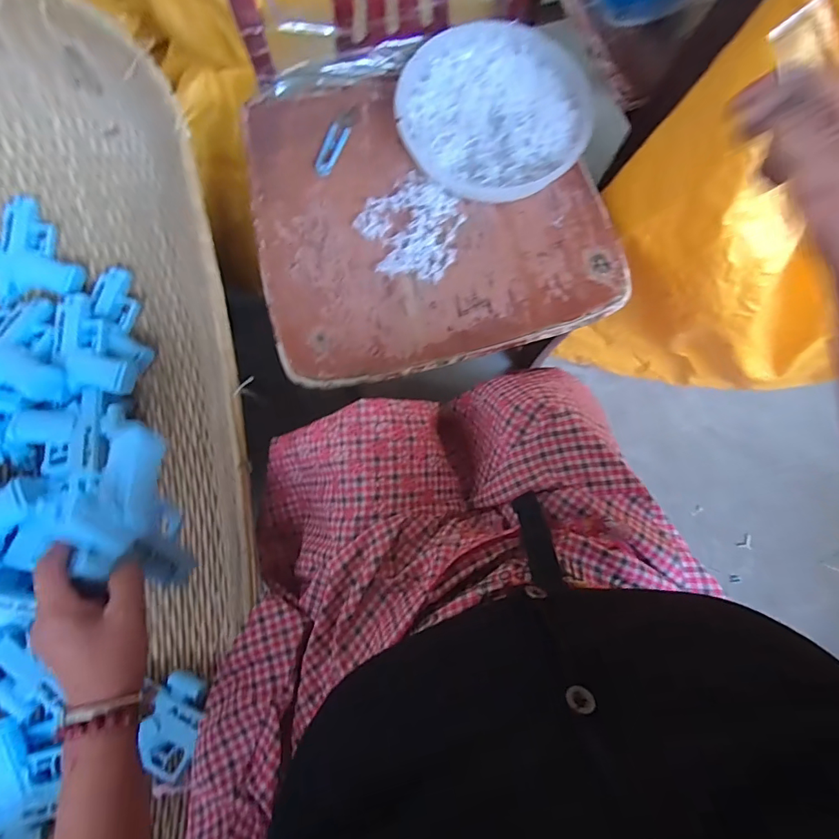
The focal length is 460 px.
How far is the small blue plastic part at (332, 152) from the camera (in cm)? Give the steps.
Edges: (343, 123), (318, 175)
True span: about 7.1 cm
Apparent span = sqrt((343 - 318)^2 + (175 - 123)^2) = 58 px
Distance from the camera = focal length * true span / apparent span = 460 * 7.1 / 58 = 56.3 cm
